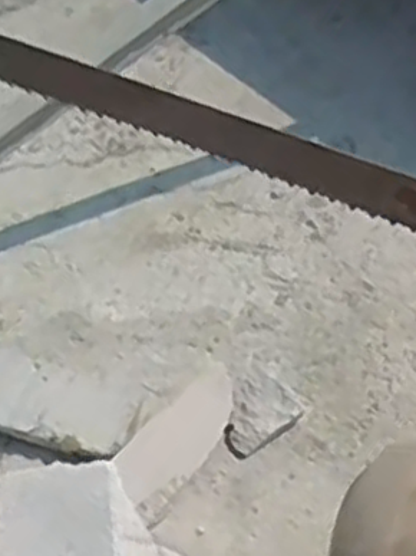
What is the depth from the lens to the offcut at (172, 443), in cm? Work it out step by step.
Edges: (230, 377), (127, 497)
True span across the view ≈ 15.4 cm
Span in pixels = sqrt((230 - 127)^2 + (497 - 377)^2) = 158 px
Focal length ≈ 910 px
Depth = focal length * true span / span in pixels = 910 * 15.4 / 158 = 88.7 cm
